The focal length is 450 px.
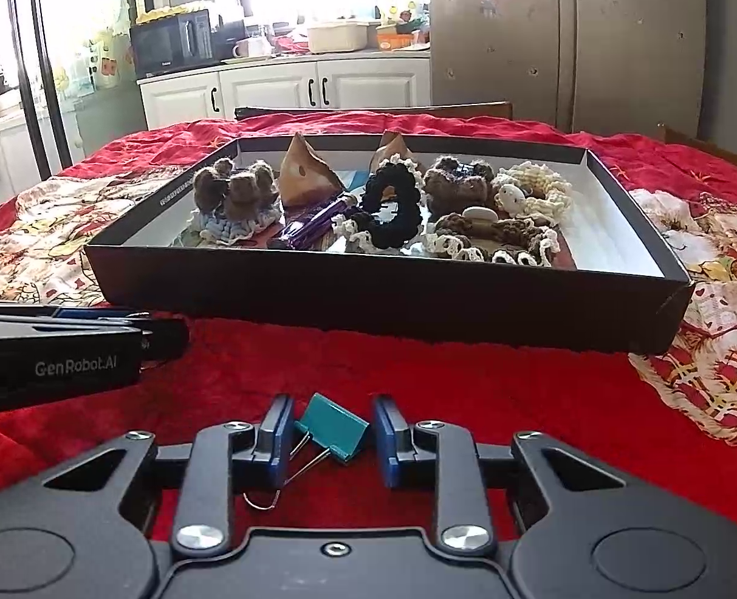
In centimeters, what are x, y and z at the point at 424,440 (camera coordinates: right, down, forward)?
(1.3, 3.2, 10.0)

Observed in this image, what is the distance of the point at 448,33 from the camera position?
45.90 inches

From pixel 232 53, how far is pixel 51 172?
38.11 inches

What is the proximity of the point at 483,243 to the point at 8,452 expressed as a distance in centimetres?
28.4

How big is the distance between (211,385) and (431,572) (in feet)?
0.522

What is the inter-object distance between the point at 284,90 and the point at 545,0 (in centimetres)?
109.8

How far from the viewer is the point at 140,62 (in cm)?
173.9

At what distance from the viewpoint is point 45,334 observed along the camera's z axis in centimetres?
10.0

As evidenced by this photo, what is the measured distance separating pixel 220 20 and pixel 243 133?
1.589 m

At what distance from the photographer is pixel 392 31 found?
1645mm

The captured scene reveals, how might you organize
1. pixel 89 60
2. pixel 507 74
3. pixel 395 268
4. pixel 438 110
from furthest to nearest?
pixel 89 60 > pixel 507 74 > pixel 438 110 > pixel 395 268

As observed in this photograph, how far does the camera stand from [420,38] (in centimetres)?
161.0

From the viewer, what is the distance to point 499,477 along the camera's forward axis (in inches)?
3.49

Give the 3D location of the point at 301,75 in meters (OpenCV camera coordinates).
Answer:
(-0.258, -0.904, 1.657)

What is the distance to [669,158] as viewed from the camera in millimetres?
448

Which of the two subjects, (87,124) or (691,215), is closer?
(691,215)

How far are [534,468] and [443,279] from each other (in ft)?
0.393

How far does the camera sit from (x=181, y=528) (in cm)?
5.6

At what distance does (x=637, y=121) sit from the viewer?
3.812 ft

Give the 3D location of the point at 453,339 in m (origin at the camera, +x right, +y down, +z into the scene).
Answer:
(0.039, 0.018, 0.207)

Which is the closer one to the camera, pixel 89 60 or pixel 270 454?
pixel 270 454

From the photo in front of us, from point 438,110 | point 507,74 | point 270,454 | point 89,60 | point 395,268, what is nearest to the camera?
point 270,454
